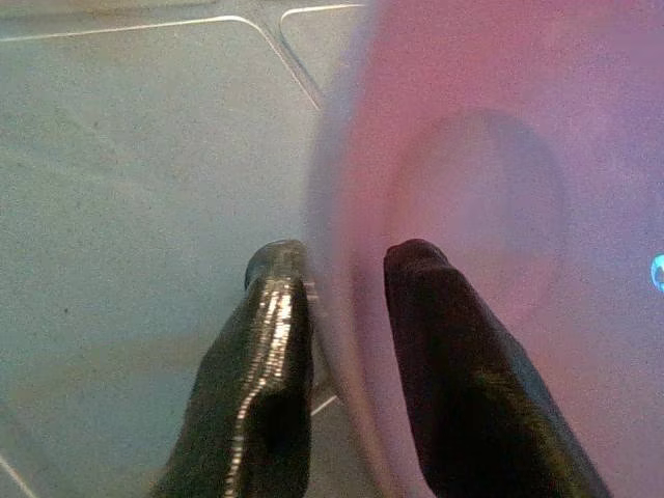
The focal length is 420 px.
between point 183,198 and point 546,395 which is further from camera point 183,198
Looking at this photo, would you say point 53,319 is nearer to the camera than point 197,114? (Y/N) Y
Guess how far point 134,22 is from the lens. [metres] 0.110
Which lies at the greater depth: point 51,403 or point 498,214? point 498,214
